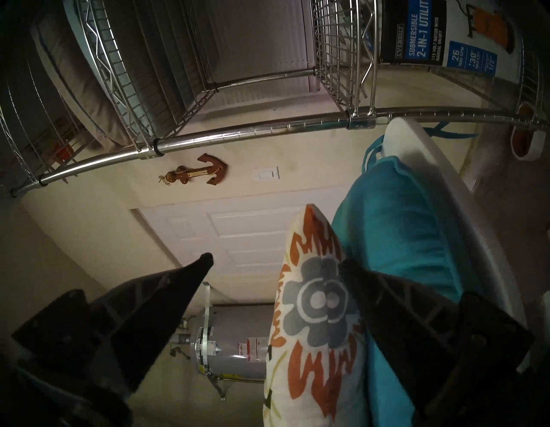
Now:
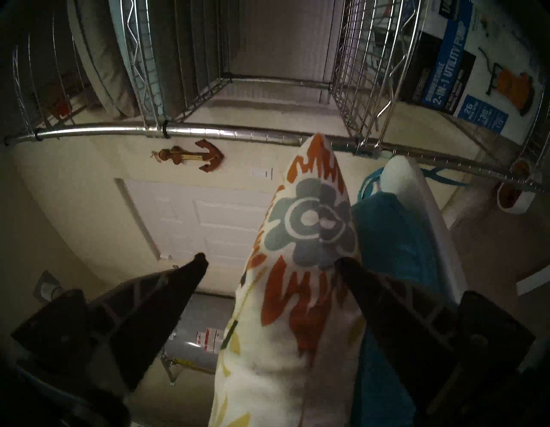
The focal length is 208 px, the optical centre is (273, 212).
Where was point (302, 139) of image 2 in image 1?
[290, 125]
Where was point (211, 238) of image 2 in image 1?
[233, 248]
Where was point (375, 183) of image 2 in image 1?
[378, 153]
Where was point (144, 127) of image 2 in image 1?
[136, 151]
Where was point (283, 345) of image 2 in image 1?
moved
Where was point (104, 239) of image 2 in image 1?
[132, 270]
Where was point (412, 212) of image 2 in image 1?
[421, 172]
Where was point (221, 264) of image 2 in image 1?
[248, 273]
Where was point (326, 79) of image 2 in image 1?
[310, 65]
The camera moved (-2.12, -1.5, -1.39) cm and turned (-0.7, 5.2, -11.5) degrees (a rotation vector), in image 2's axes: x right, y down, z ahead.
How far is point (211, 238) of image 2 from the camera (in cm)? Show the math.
In image 1: (233, 248)
Lens distortion: small
Corrected for the turn = (233, 248) rotated by (0.7, -5.2, 11.5) degrees = (207, 235)
Parallax in x = 207 - 211 = -4 px, too small to triangulate
Depth by eye ≈ 144.0 cm
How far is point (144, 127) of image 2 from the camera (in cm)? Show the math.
In image 1: (136, 151)
Lens distortion: too large to triangulate
Depth by eye ≈ 33.6 cm
